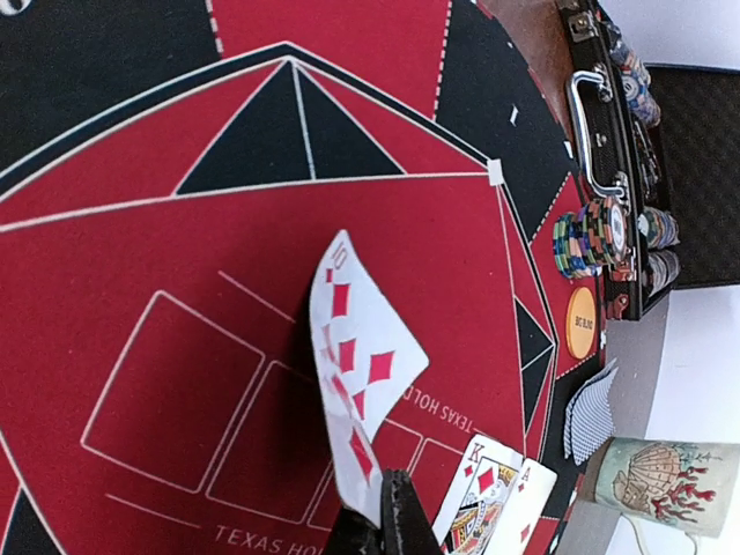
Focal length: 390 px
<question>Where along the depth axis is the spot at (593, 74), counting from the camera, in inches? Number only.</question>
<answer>9.8</answer>
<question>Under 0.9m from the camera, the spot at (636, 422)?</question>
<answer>Yes.</answer>
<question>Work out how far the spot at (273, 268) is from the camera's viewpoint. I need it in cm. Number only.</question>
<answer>10.7</answer>
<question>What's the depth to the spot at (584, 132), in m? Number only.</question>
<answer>0.250</answer>
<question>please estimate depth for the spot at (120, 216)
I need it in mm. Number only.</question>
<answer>81</answer>
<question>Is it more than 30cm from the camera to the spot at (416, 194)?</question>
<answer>No.</answer>
